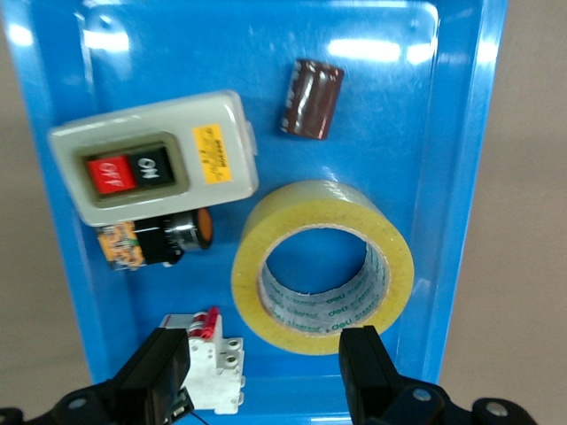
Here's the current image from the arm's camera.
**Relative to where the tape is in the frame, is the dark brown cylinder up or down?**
up

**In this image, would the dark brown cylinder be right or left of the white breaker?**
right

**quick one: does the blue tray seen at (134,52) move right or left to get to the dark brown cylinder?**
right

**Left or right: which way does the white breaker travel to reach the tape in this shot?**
right

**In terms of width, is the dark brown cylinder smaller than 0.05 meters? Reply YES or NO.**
YES

